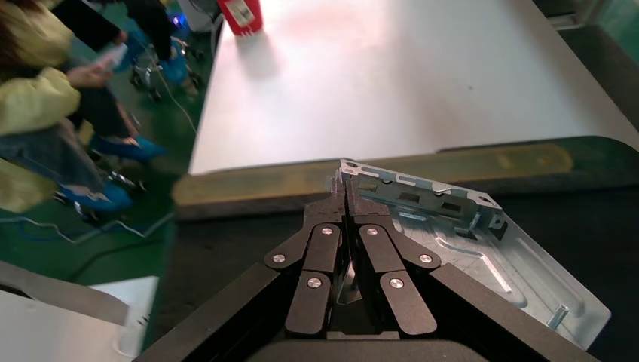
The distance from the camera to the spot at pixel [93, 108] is one thousand eighty-one millimetres.
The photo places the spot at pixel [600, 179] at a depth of three hundred thirty-one millimetres.
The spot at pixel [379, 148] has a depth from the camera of four hundred twenty-eight millimetres.
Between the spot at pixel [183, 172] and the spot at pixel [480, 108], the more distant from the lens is the spot at pixel [183, 172].
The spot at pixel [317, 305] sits eighty millimetres from the camera.
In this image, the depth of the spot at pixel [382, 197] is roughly two hundred one millimetres.
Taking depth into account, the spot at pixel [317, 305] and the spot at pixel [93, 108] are one thousand two hundred eighty-six millimetres apart.
